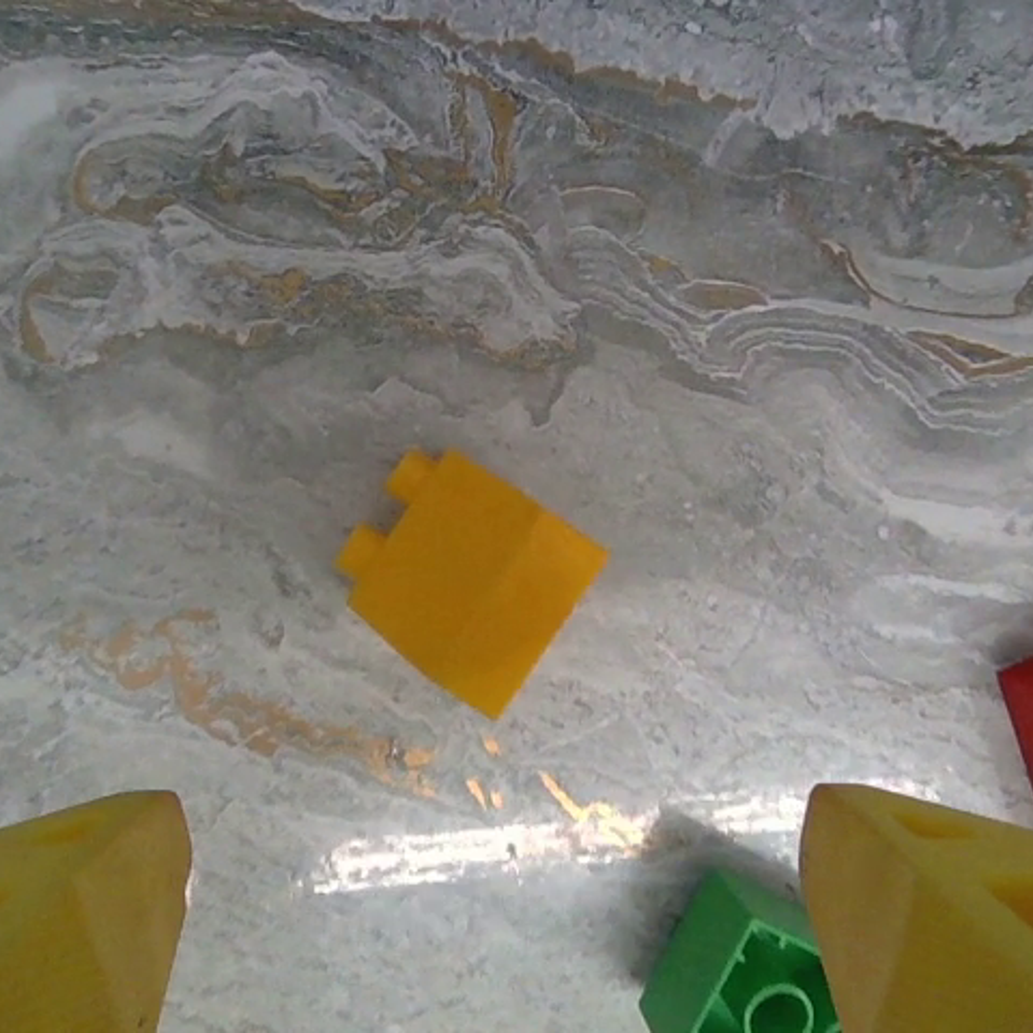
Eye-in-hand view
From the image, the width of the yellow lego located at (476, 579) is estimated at three centimetres.
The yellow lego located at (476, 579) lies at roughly thirteen centimetres from the camera.
